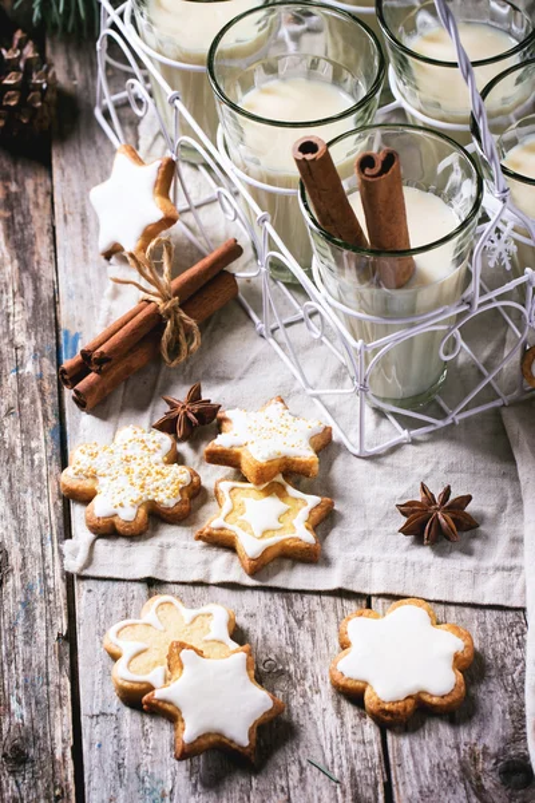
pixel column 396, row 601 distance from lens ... 25.9 inches
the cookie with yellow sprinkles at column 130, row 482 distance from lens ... 26.8 inches
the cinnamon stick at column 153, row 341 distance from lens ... 29.0 inches
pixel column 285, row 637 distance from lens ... 25.7 inches
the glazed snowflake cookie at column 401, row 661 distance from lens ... 24.8 inches
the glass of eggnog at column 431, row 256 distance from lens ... 25.5 inches
